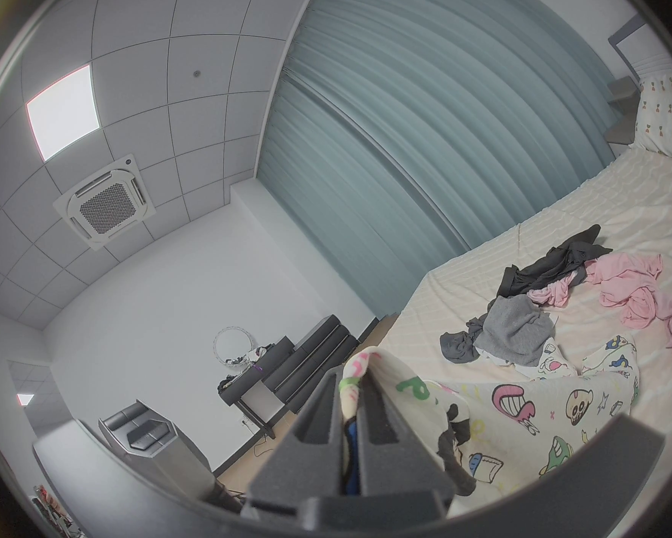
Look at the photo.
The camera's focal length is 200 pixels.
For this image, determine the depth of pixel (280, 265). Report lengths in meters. approx. 2.81 m
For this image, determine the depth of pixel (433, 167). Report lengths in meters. approx. 1.26 m
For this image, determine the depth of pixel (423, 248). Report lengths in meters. approx. 1.70 m
